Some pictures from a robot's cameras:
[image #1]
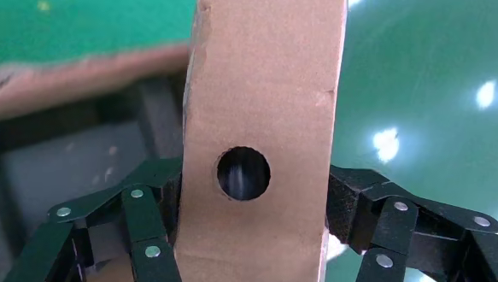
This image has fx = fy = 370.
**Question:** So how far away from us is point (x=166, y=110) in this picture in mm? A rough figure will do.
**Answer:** 544 mm

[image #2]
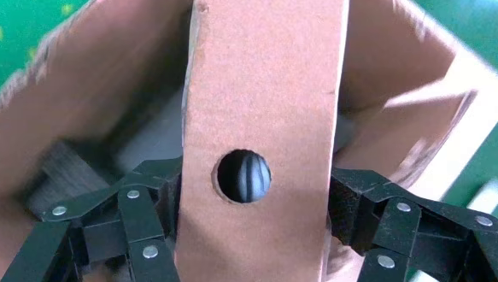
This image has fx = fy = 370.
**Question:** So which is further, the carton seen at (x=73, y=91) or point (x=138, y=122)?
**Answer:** point (x=138, y=122)

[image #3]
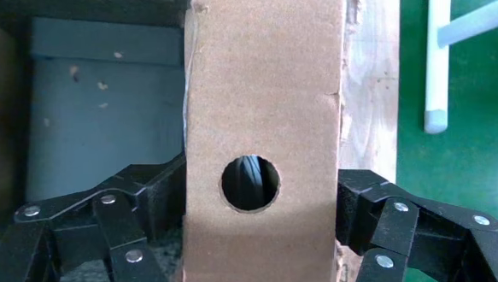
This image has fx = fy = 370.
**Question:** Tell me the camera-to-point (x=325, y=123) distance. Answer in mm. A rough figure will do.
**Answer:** 124 mm

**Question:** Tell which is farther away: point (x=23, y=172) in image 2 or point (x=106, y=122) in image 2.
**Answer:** point (x=106, y=122) in image 2

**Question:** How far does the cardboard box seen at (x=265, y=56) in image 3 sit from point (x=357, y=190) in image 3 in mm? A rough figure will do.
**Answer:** 52 mm

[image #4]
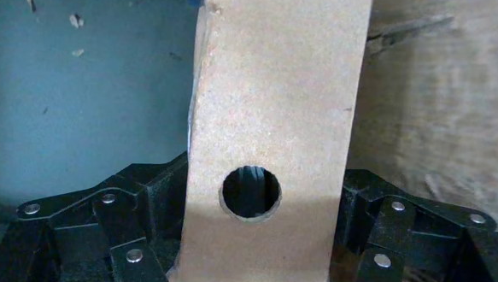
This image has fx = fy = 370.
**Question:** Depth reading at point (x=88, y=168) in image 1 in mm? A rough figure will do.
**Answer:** 555 mm

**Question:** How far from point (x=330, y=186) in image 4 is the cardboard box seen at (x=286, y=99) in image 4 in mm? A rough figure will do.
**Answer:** 32 mm

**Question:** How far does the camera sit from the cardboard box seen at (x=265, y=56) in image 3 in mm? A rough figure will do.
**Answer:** 121 mm

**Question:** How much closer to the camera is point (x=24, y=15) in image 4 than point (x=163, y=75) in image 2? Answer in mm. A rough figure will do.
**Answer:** 283 mm

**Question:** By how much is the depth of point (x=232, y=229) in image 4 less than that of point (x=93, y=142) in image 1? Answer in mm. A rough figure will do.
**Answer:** 432 mm

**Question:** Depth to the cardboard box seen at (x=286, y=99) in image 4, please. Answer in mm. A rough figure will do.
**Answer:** 120 mm

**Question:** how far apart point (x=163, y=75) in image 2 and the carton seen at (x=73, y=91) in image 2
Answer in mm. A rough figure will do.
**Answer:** 168 mm

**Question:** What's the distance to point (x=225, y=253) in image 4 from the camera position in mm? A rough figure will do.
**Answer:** 126 mm

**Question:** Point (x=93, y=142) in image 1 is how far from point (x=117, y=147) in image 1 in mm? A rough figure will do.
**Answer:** 36 mm

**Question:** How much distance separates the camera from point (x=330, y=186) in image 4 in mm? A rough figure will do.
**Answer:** 125 mm

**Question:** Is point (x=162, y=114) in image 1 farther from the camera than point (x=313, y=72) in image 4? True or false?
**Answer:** true

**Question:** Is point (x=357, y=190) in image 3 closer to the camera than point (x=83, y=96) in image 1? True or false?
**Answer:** true

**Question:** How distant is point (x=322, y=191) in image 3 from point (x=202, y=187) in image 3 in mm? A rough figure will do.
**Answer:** 40 mm

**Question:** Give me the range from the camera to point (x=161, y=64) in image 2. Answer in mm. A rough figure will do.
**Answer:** 507 mm

